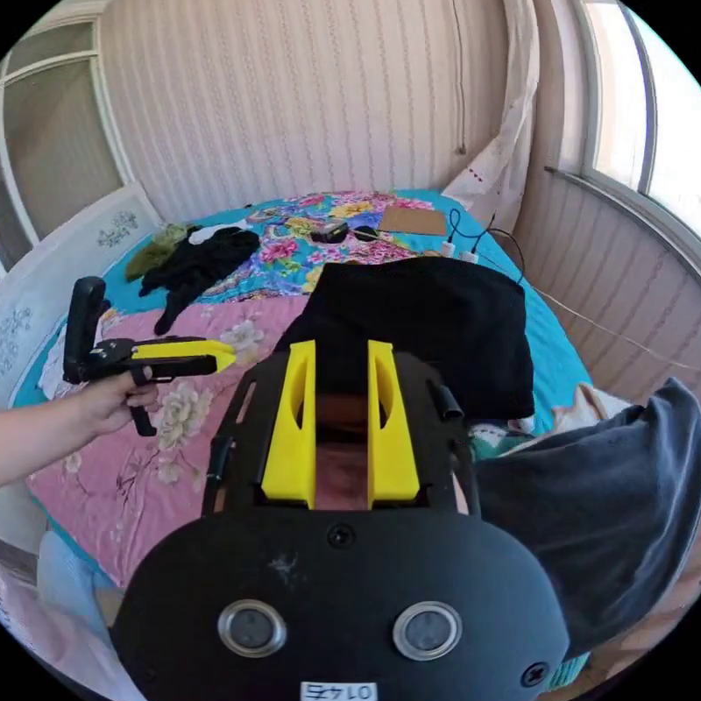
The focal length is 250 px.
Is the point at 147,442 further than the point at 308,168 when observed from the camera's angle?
No

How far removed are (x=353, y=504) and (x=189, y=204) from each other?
1.842m

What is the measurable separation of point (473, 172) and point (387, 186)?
49.7 centimetres

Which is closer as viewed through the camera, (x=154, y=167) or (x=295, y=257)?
(x=295, y=257)

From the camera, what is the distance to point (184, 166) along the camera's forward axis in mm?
1041

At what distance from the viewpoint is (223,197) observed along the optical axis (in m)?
1.238

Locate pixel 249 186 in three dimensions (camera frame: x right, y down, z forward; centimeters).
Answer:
(-60.0, -98.0, 120.0)

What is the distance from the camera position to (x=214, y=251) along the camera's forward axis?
2.338 feet

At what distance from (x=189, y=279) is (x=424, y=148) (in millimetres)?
1340

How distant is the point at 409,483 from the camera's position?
0.061 metres

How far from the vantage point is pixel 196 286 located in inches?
26.55

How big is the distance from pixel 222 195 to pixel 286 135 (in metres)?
0.555

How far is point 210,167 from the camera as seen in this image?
1.077 m

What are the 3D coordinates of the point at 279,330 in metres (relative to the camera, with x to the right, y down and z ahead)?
(-0.160, -0.044, 0.536)

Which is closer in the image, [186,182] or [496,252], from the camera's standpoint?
[496,252]

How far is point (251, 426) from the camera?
75mm

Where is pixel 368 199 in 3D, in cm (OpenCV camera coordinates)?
(9.5, -76.0, 110.3)

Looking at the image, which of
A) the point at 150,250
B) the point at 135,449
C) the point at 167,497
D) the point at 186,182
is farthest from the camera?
the point at 186,182

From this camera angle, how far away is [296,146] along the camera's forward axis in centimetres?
104.4

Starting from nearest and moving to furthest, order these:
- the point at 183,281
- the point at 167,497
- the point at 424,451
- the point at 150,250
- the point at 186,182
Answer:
the point at 424,451, the point at 167,497, the point at 183,281, the point at 150,250, the point at 186,182

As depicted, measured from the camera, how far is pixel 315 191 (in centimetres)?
125.1

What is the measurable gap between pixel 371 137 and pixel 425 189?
43.0 centimetres

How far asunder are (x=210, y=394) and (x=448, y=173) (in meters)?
1.575
